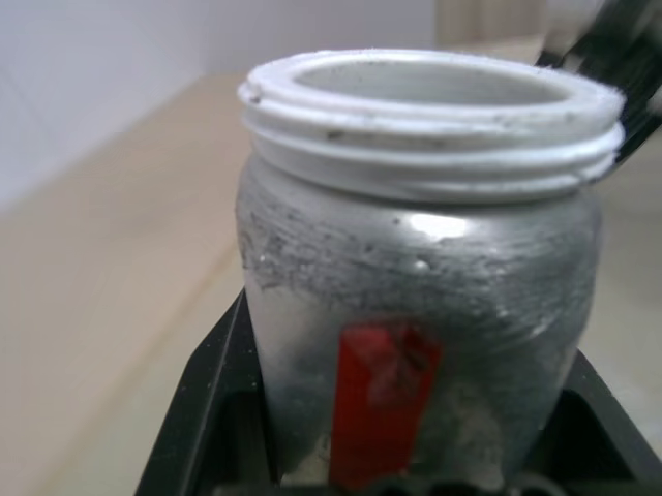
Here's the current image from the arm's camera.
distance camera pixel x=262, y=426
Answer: about 6.1 centimetres
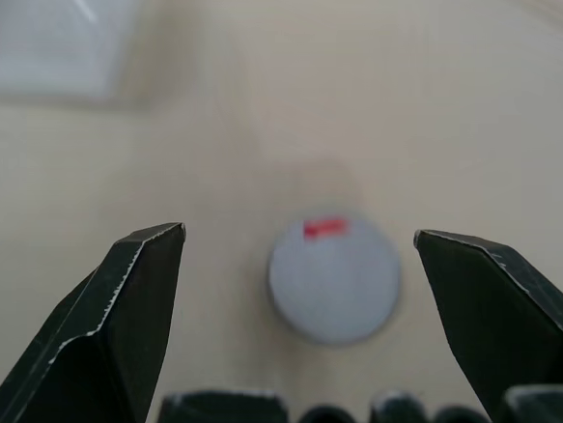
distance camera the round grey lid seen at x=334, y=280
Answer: about 13.0 centimetres
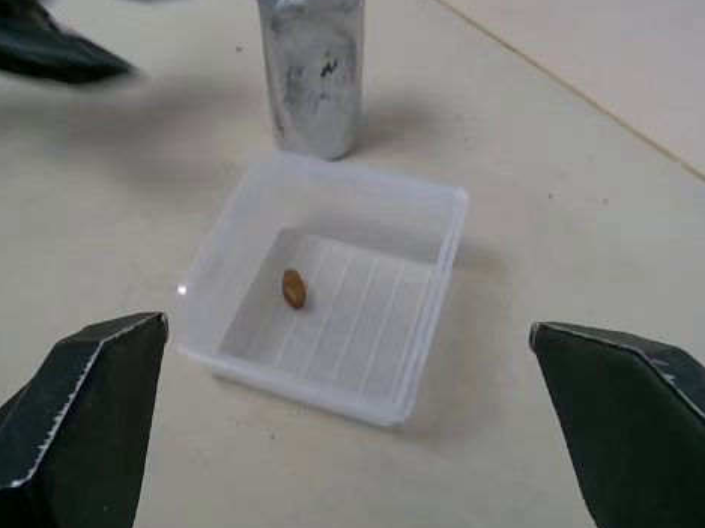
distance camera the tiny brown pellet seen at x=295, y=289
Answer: about 27.5 centimetres
